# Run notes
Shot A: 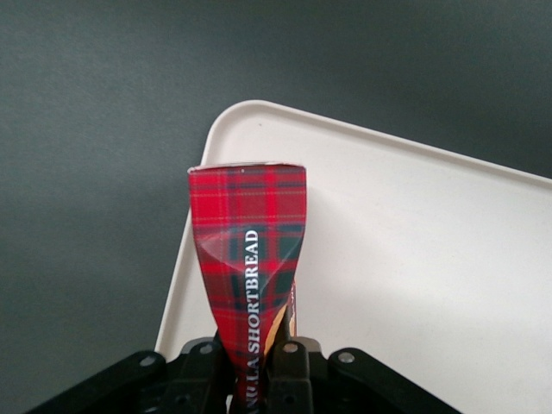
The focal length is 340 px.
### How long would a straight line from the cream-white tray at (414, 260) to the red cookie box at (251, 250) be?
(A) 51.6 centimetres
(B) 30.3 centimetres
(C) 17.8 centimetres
C

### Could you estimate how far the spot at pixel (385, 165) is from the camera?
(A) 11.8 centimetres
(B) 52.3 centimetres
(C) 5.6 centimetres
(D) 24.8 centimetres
D

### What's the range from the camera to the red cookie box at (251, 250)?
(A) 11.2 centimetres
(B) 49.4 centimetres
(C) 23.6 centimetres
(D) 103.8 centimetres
A

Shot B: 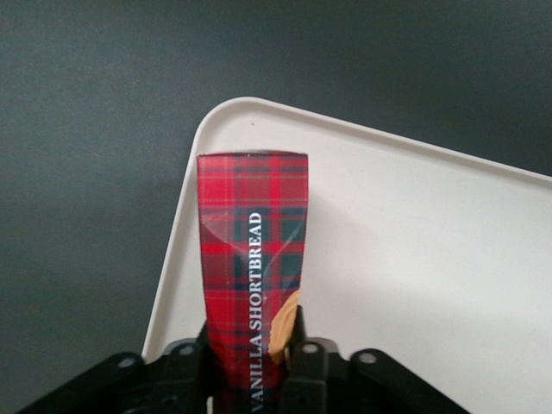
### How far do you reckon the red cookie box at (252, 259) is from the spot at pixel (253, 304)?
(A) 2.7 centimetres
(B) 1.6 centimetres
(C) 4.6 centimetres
B

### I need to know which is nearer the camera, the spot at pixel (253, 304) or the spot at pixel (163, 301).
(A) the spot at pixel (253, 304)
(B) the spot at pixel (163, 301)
A

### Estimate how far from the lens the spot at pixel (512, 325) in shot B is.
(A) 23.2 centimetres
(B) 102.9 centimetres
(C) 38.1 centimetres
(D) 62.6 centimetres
A

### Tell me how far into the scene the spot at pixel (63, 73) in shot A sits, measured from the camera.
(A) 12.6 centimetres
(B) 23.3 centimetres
B

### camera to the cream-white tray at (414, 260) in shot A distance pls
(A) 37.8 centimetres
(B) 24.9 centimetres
B

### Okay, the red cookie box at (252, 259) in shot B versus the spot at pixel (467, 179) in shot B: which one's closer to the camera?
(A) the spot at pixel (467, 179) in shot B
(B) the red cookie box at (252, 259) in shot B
B

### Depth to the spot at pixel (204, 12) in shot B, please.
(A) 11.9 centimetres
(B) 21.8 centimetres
B

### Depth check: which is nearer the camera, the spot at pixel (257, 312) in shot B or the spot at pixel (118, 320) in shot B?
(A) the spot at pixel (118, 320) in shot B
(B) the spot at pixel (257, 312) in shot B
B

